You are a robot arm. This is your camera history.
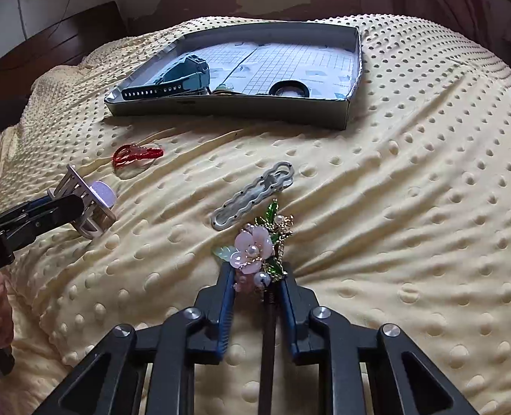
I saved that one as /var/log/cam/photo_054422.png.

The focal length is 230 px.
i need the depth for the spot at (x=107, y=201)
0.166 m
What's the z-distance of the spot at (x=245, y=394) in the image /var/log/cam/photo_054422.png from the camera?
0.081 m
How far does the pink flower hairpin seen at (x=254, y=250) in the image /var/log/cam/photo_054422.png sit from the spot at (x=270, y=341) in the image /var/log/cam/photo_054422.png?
0.045 m
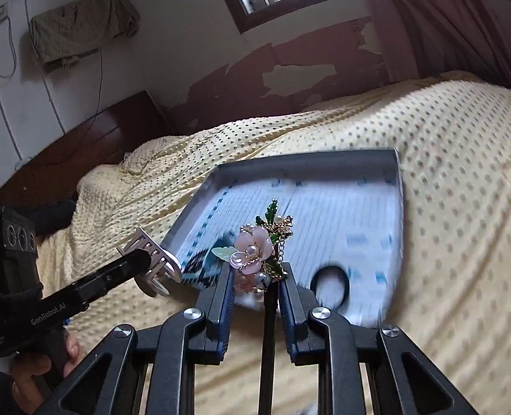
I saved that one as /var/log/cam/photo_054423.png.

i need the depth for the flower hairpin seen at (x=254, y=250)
0.114 m
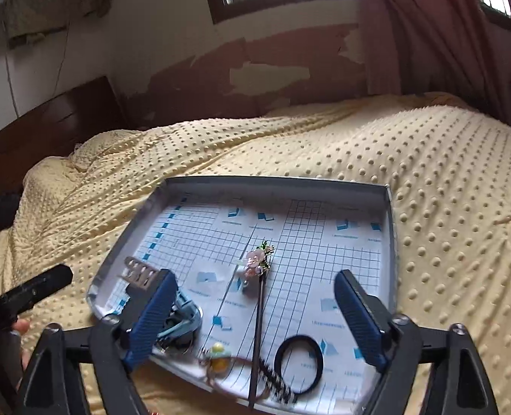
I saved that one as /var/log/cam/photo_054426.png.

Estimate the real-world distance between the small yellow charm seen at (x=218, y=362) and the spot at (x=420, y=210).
0.273 m
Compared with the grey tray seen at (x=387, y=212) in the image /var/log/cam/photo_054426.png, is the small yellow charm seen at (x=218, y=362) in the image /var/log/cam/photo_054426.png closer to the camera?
yep
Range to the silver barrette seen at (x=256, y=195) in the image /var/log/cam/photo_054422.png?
0.134 m
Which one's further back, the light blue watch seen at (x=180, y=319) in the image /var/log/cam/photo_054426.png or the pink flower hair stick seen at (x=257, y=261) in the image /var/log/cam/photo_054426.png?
the pink flower hair stick
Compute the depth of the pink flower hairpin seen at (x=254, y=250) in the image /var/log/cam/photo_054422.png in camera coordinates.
0.110 m
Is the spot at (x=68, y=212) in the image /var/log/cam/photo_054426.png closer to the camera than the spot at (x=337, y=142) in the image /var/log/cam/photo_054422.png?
nope
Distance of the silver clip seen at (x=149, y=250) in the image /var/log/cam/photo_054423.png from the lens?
0.179 m
